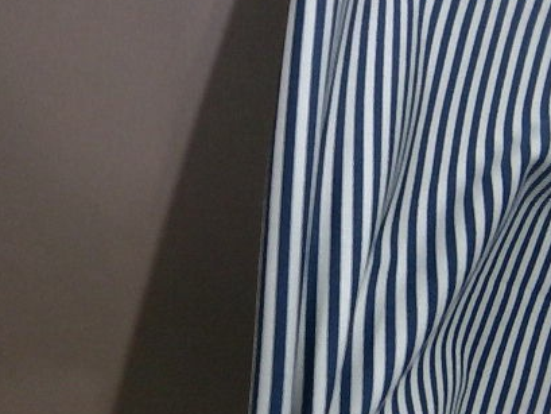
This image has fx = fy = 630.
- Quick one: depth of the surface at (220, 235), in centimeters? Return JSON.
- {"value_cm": 23.7}
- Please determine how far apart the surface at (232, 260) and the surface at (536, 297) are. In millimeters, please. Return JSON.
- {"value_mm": 120}
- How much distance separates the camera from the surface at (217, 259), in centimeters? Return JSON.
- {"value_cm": 23.7}
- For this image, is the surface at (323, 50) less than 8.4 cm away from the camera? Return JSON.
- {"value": false}
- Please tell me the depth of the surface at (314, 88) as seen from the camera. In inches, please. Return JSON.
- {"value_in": 6.9}
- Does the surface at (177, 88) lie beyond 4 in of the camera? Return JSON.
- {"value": true}
